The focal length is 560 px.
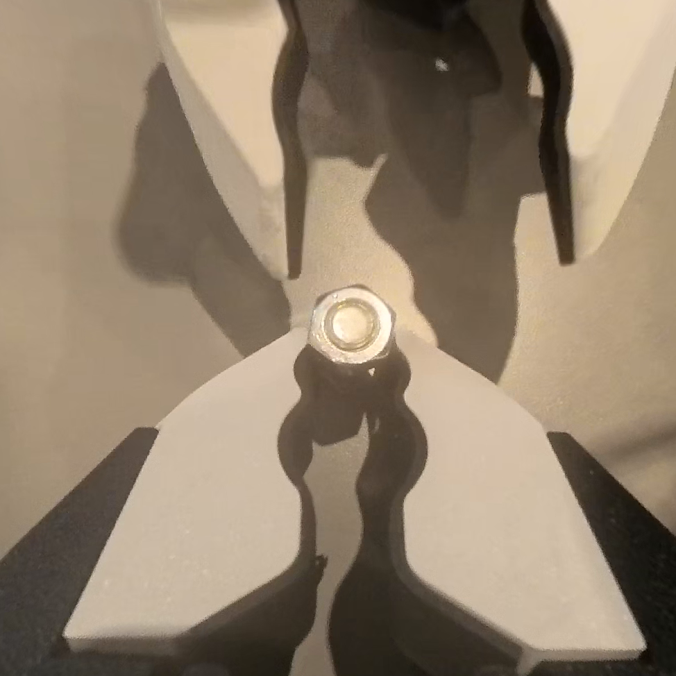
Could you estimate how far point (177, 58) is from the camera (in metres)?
0.103

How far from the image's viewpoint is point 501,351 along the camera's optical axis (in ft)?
0.488

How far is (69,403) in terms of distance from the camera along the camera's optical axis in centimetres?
14.7

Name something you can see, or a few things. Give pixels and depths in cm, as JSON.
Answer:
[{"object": "nut", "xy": [315, 331], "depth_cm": 11.5}]

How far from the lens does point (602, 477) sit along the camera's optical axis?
0.275ft

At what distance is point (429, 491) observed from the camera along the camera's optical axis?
0.082 metres

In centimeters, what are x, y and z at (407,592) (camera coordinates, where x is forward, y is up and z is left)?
(6.8, -3.3, -0.9)

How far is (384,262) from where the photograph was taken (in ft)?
0.513

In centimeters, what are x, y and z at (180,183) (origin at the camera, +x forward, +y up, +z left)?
(16.4, 4.3, 4.5)

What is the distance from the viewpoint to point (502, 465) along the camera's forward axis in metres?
0.086

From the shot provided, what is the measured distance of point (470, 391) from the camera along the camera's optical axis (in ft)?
0.341
